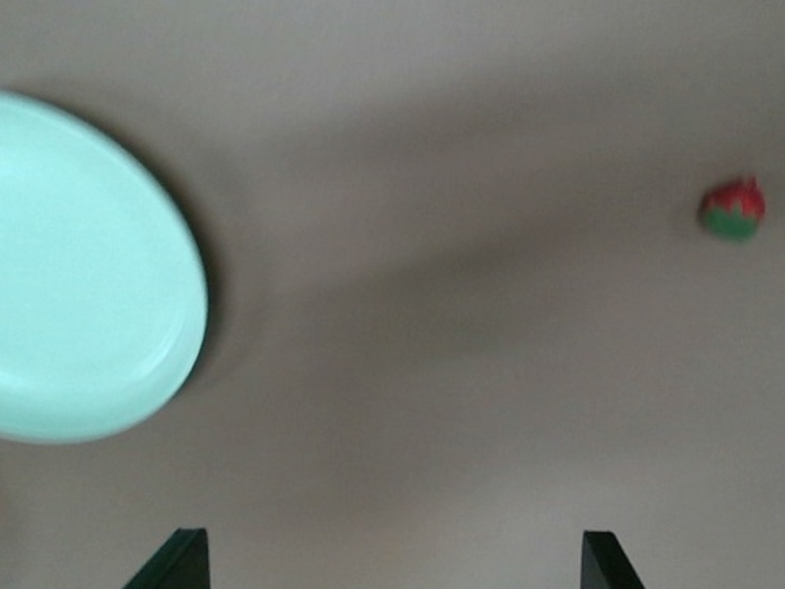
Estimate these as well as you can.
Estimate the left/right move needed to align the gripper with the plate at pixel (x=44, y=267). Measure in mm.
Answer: Left 210 millimetres.
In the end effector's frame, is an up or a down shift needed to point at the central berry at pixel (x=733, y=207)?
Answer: Up.
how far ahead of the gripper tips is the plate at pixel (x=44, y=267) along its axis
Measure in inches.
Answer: Around 7.6 inches.
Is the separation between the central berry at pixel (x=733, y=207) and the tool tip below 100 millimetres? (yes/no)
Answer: No.
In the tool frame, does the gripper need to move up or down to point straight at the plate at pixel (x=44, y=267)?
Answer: Up.
